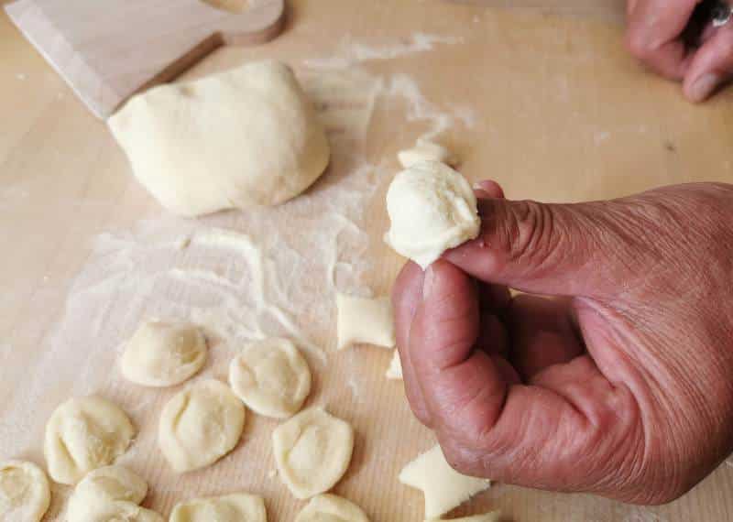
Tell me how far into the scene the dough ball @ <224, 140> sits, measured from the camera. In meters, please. 0.424 meters.
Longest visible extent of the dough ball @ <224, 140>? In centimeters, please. Estimated 9.5 centimeters.
